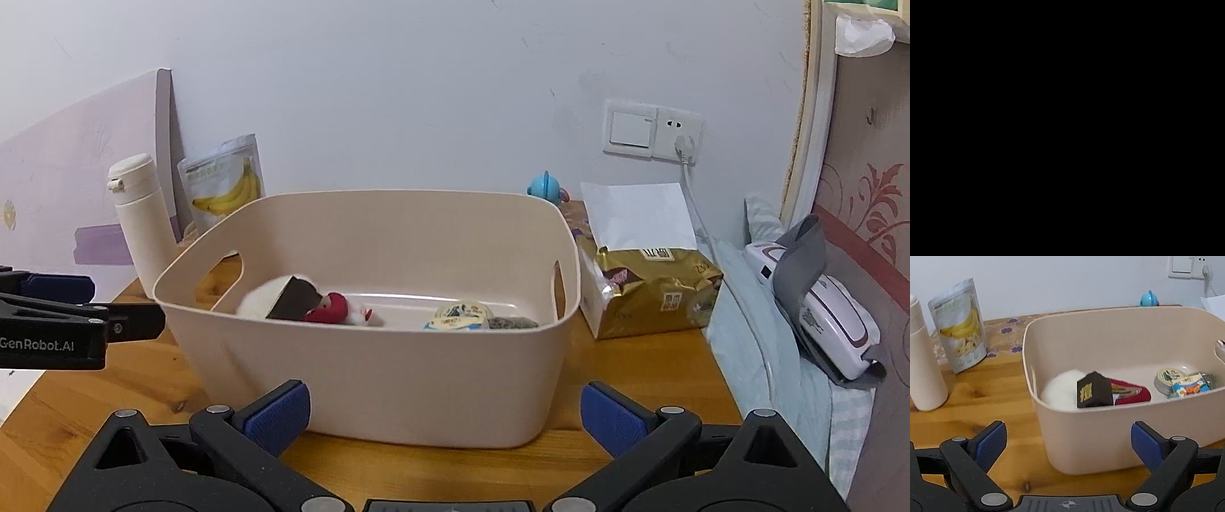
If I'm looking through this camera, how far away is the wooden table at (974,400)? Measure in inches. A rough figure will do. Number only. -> 16
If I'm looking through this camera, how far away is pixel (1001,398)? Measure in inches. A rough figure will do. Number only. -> 16
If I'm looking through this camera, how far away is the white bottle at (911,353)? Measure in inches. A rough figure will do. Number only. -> 12
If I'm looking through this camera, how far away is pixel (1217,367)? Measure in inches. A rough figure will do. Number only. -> 14
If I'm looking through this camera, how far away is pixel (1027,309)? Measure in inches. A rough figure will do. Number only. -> 26
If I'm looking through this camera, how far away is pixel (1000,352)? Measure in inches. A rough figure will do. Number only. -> 20
